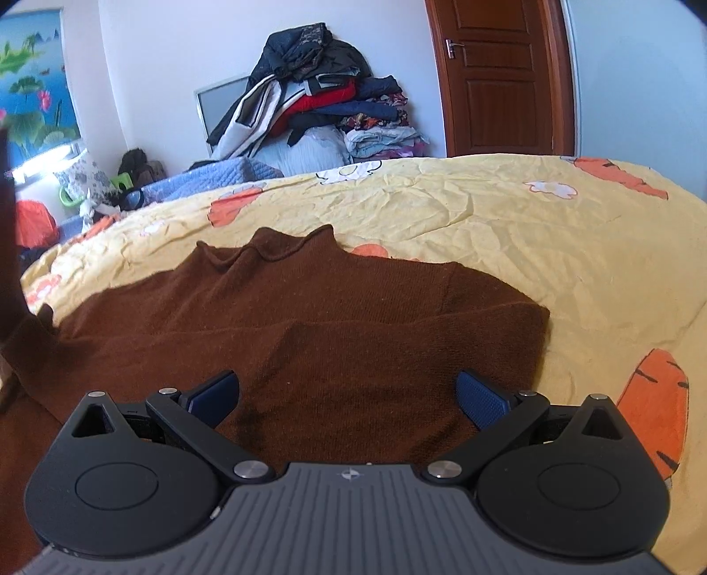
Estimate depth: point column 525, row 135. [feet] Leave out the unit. 6.1
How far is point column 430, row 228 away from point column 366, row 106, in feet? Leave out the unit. 5.5
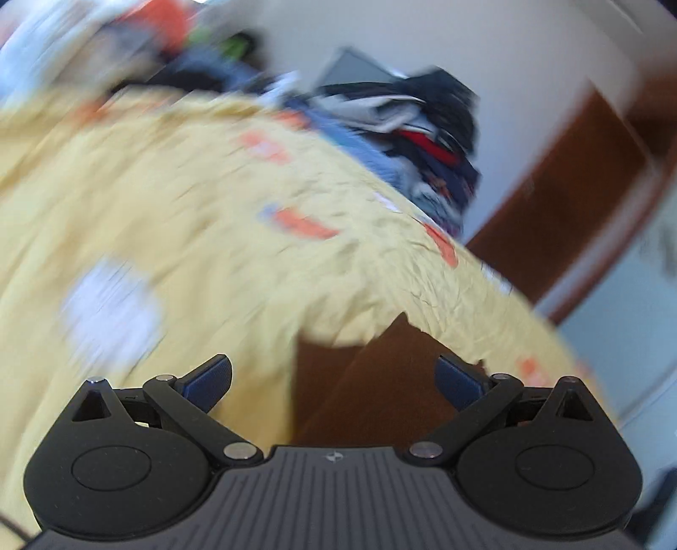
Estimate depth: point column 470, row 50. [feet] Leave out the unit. 5.7
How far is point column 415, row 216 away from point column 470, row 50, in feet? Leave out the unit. 6.9
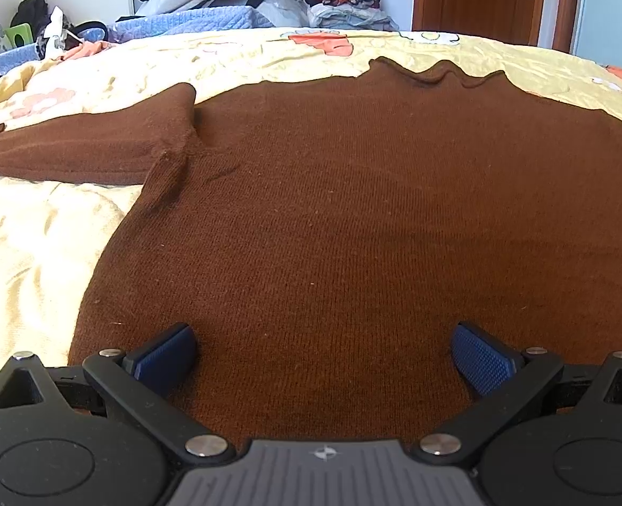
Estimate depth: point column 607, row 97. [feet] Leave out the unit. 1.3
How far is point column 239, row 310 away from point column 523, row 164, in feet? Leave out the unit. 0.7
